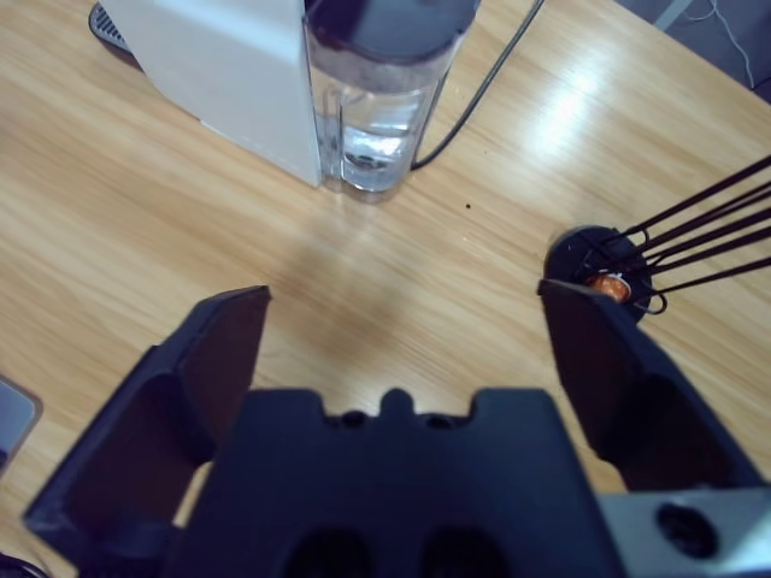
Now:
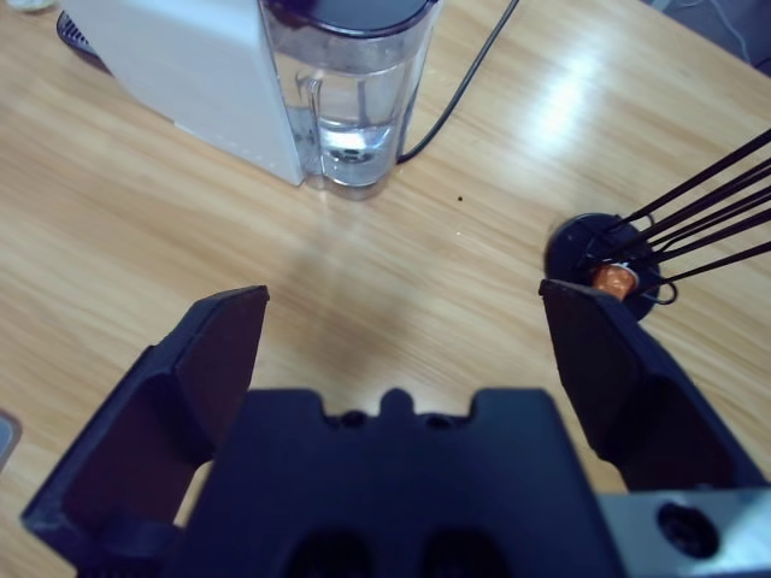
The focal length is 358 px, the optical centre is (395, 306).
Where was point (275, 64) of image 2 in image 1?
[310, 79]
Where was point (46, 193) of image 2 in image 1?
[74, 182]
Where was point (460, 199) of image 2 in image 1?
[468, 206]
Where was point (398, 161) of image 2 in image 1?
[411, 168]
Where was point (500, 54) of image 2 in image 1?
[512, 69]
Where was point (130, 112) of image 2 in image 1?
[158, 108]
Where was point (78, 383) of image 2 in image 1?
[102, 364]
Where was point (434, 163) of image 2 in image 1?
[445, 171]
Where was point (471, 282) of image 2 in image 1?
[475, 285]
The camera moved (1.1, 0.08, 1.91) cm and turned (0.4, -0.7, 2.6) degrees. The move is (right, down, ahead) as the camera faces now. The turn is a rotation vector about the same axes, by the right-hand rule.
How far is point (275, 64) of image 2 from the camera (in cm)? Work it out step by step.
Same point in image 1: (310, 79)
Lens distortion: small
Without the rotation = (310, 79) rotated by (-0.4, 0.7, -2.6) degrees = (305, 87)
Parallax in x = 305 - 275 = 30 px
Pixels from centre = 305 - 395 = -90 px
Depth = (focal length * move right - pixels from centre * move ahead) / parallax = (358 * 1.1 - (-90) * 1.91) / 30 = (393.8 - (-171.9)) / 30 = 565.7 / 30 = 18.9 cm
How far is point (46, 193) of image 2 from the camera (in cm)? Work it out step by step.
Same point in image 1: (74, 182)
Lens distortion: too large to triangulate
Estimated depth ≈ 29.2 cm
